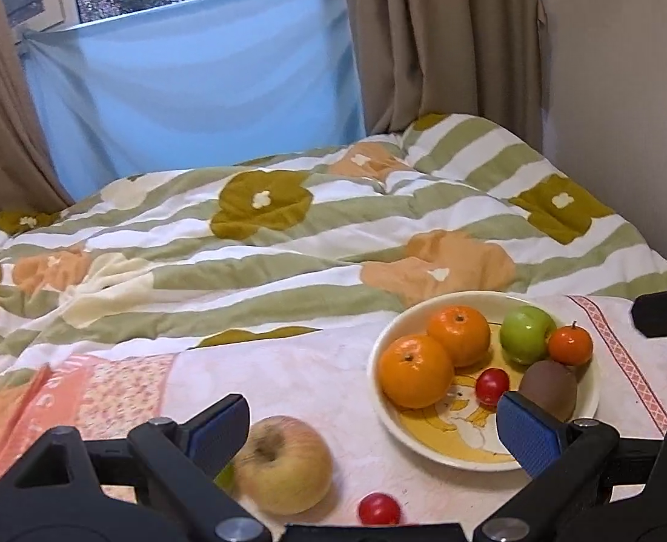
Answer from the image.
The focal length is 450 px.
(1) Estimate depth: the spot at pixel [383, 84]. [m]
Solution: 1.301 meters
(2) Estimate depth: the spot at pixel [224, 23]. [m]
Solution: 1.320 meters
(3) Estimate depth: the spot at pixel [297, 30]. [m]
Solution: 1.371 meters
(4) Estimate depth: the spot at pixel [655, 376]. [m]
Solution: 0.344 meters
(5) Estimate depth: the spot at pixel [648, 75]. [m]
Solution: 0.840 meters
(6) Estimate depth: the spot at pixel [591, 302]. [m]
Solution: 0.440 meters
